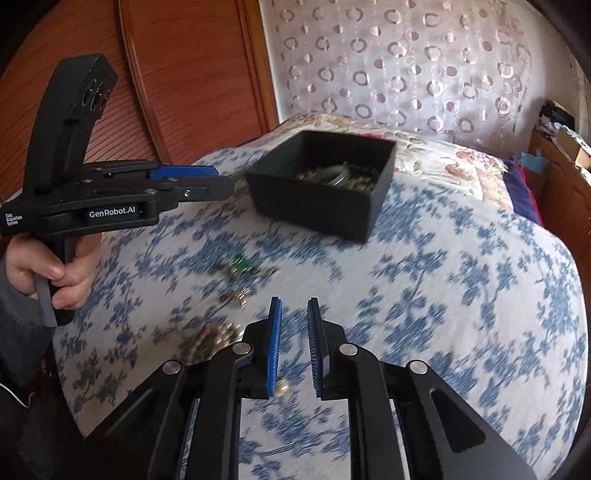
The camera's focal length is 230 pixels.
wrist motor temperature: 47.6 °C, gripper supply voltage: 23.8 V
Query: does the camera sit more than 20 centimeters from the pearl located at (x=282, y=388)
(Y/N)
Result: N
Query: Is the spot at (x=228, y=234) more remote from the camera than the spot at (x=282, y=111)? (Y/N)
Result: N
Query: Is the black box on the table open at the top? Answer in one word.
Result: Yes
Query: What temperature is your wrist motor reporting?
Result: 47.6 °C
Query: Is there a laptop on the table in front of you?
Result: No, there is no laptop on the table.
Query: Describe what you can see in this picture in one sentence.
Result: A hand holds a black gripper device beside a round table with a blue-and-white floral cloth, where some jewellery lies near an open black box, with a bed and a patterned curtain behind.
